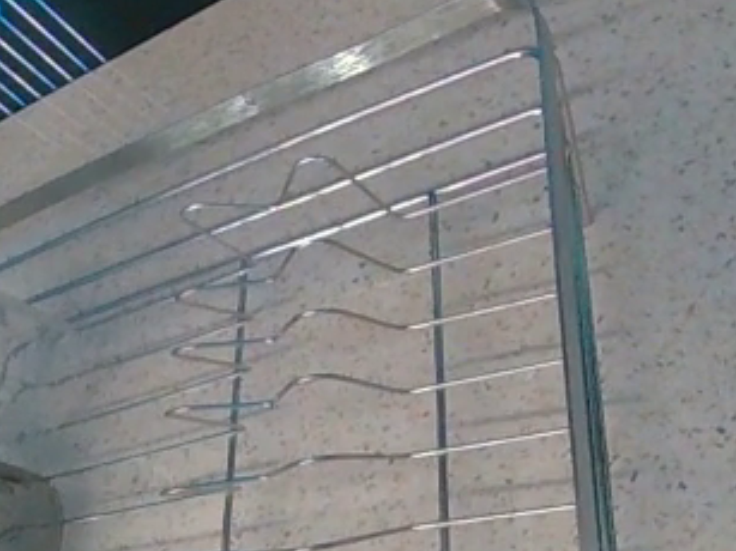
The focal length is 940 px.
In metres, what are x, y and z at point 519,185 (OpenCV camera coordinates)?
(0.069, -0.041, 0.462)

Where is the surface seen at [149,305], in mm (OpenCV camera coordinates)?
(-133, 18, 561)

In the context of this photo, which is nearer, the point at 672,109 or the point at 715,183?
the point at 715,183

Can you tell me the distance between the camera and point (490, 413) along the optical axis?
0.41 metres

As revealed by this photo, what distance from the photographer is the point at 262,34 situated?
24.67 inches

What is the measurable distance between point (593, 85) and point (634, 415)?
16.8 cm

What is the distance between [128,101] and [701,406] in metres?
0.46

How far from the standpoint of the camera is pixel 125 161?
46.0 cm

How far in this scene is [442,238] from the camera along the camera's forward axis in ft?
1.54

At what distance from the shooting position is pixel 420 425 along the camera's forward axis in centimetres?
42.6

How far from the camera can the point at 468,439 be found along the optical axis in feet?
1.35

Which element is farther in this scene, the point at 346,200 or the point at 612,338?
the point at 346,200

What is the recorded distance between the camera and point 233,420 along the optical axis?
0.48 m

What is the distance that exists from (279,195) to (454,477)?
0.701 ft

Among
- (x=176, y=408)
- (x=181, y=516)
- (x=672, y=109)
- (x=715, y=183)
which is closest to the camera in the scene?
(x=715, y=183)

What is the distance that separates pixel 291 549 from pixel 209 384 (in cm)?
11.7

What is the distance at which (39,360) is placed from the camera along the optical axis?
0.60 m

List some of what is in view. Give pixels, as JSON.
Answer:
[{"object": "rectangular silver wire dish rack", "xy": [586, 322]}]
